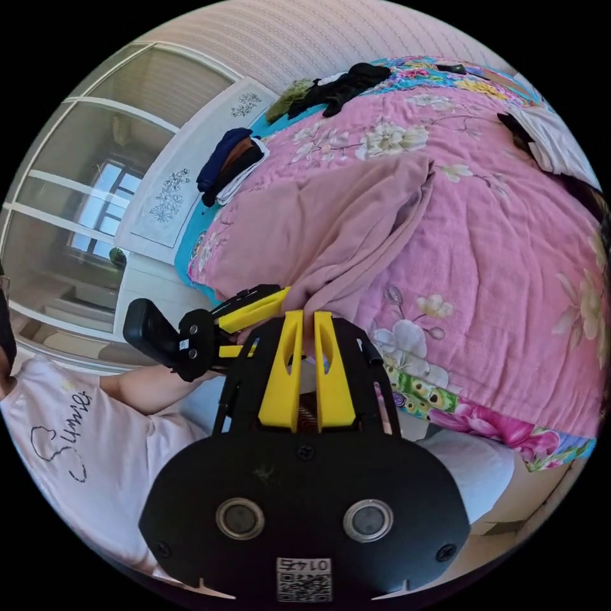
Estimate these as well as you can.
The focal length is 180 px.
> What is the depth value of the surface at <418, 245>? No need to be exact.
around 180mm
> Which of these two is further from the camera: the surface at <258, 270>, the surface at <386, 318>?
the surface at <258, 270>
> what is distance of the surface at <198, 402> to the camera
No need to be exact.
around 326mm
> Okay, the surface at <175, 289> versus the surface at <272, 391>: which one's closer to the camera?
the surface at <272, 391>
